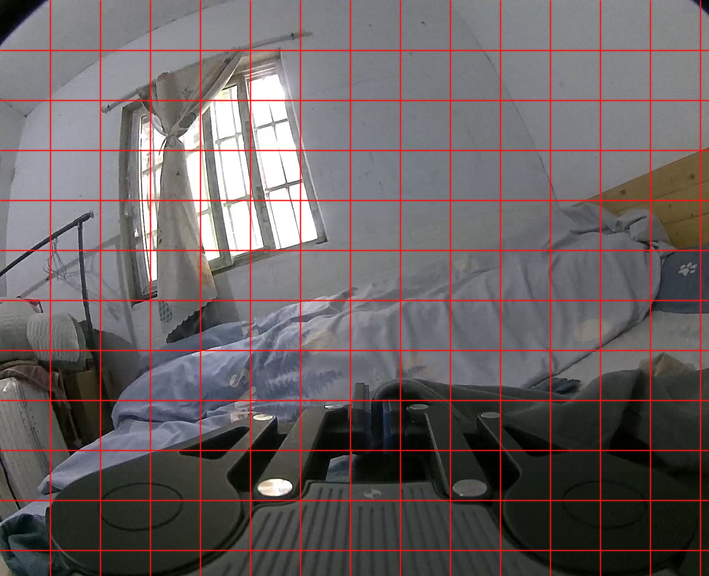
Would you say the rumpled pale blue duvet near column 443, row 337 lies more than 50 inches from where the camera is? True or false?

False.

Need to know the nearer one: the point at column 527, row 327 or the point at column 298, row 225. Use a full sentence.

Comparing the point at column 527, row 327 and the point at column 298, row 225, the smaller distance from the camera belongs to the point at column 527, row 327.

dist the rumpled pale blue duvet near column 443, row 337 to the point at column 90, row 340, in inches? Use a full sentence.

Going straight from the rumpled pale blue duvet near column 443, row 337 to the point at column 90, row 340 covers 54.1 inches.

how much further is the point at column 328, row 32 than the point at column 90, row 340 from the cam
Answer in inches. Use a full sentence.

The distance from the camera to the point at column 328, row 32 minus the distance to the point at column 90, row 340 comes out to 11.5 inches.

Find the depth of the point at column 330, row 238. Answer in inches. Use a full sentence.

The scene depth at the point at column 330, row 238 is 51.3 inches.

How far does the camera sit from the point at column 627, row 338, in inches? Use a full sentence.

The point at column 627, row 338 has a depth from the camera of 22.2 inches.

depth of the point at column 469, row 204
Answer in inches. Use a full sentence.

From where the picture was taken, the point at column 469, row 204 is about 53.5 inches away.

